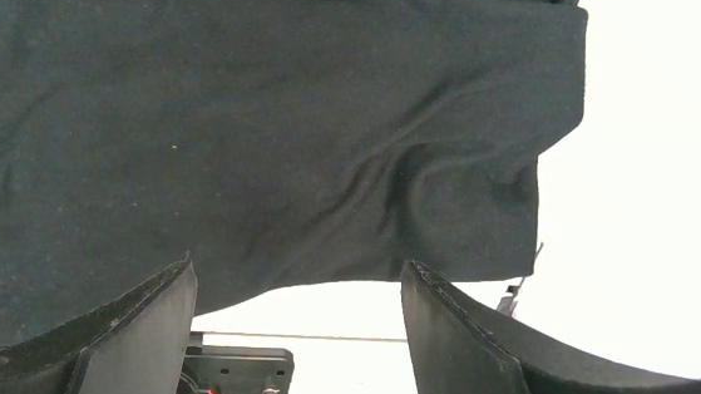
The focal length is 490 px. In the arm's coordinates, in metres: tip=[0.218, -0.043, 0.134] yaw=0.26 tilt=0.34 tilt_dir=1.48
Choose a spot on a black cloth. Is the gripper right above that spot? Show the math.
Black cloth: at (291, 92)
Where the gripper would land: (273, 132)
Gap right in the picture ≈ 0.009 m
Gap up in the picture ≈ 0.019 m
Picture right, in the arm's axes = (cos(yaw), sin(yaw)) = (cos(0.26), sin(0.26)) = (0.966, 0.257)
Picture up, in the arm's axes = (-sin(yaw), cos(yaw)) = (-0.257, 0.966)
Move = gap right × picture right + gap up × picture up = 0.009 × (0.966, 0.257) + 0.019 × (-0.257, 0.966) = (0.004, 0.021) m
Target = tip + move = (0.218, -0.043) + (0.004, 0.021) = (0.222, -0.022) m
Distance to move = √(0.004² + 0.021²) = 0.021 m
Lined up (within 0.02 m)? 0.021 ≥ 0.02, so no
